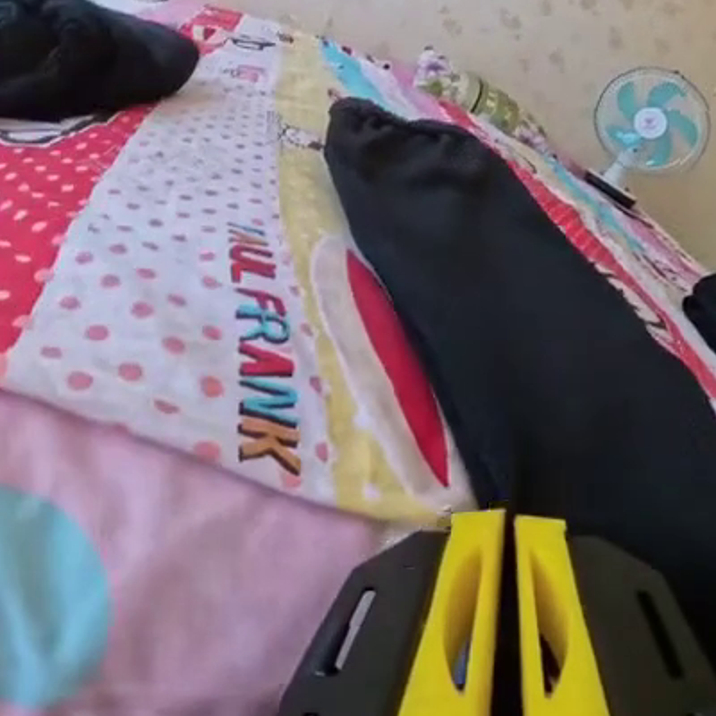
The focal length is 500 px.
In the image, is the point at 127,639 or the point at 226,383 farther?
the point at 226,383

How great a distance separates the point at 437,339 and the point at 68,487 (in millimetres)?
209

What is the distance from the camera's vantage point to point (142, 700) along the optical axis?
0.16 m

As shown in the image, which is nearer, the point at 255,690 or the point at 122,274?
the point at 255,690

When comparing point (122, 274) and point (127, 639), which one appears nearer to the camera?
point (127, 639)

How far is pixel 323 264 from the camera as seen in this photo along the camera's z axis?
0.36m

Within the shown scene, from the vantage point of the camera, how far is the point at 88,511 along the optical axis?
0.17 metres

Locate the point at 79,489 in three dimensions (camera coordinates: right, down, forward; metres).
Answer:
(-0.106, 0.040, 0.177)

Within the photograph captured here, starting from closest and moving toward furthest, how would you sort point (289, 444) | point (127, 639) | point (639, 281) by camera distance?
1. point (127, 639)
2. point (289, 444)
3. point (639, 281)

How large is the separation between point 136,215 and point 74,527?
0.24 m

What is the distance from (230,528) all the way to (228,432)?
0.04 m

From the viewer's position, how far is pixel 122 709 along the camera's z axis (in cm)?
15.7

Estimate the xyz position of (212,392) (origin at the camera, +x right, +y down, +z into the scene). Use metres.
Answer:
(-0.065, 0.013, 0.229)

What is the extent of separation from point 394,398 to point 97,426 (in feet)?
0.49

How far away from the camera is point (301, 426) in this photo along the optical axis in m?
0.24

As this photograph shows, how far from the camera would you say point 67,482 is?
176 millimetres

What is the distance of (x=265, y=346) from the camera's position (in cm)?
26.9

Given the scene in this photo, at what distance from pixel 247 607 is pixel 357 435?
3.80 inches

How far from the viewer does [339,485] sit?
221 millimetres

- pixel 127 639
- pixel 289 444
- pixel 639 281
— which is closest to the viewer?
pixel 127 639

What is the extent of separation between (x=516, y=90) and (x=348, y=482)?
191.2cm

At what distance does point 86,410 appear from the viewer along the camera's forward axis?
0.19 m

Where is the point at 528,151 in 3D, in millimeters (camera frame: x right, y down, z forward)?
(488, -683, 1539)
